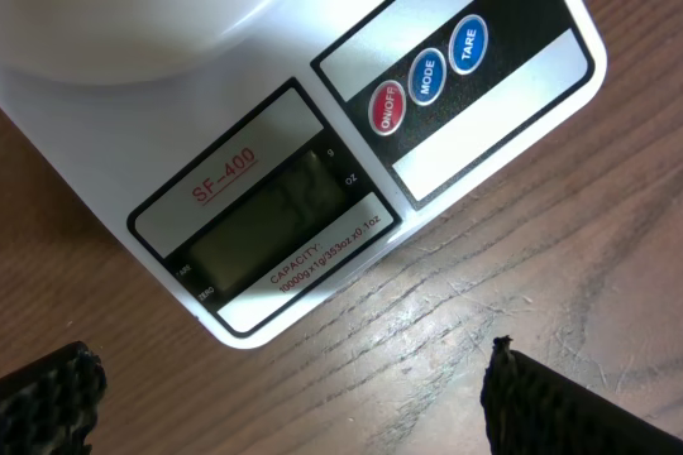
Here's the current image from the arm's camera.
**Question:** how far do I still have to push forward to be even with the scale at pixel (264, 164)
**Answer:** 4.9 centimetres

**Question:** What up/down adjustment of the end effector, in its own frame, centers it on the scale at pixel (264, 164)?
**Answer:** up: 3.4 centimetres

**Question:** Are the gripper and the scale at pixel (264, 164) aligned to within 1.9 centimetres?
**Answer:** no

